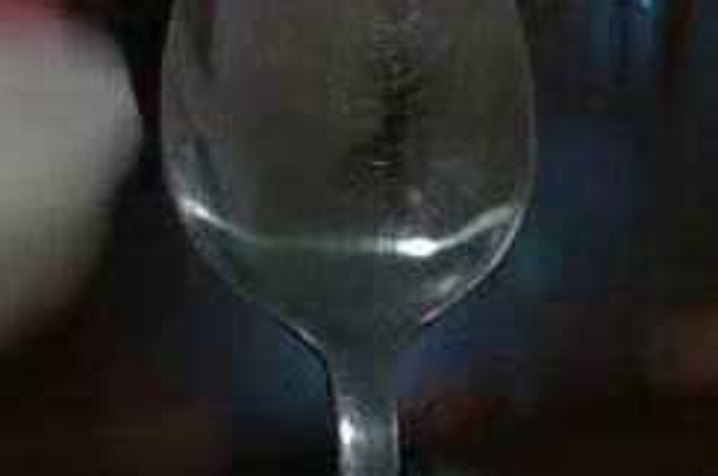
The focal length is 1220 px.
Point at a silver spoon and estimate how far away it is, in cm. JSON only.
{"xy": [351, 60], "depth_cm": 12.3}
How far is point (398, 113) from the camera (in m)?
0.123
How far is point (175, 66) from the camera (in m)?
0.137
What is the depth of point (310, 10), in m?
0.125
